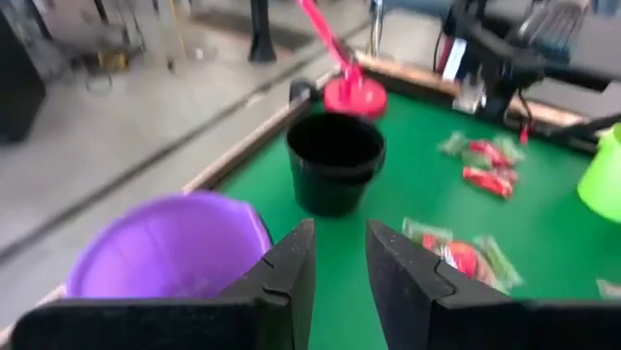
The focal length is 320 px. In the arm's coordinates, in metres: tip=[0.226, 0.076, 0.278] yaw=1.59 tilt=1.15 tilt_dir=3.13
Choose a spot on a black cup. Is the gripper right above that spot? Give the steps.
Black cup: pixel (334, 159)
Where the gripper would land: below the picture
Gap right in the picture ≈ 0.043 m
Gap up in the picture ≈ 0.347 m
Picture right, in the arm's axes = (cos(yaw), sin(yaw)) = (cos(1.59), sin(1.59)) = (-0.019, 1.000)
Picture up, in the arm's axes = (-sin(yaw), cos(yaw)) = (-1.000, -0.019)
Move = gap right × picture right + gap up × picture up = 0.043 × (-0.019, 1.000) + 0.347 × (-1.000, -0.019) = (-0.348, 0.036) m
New position = tip + move = (0.226, 0.076) + (-0.348, 0.036) = (-0.122, 0.112) m
Length of the move = √((-0.348)² + 0.036²) = 0.350 m
Lined up (within 0.02 m)? 0.350 ≥ 0.02, so no
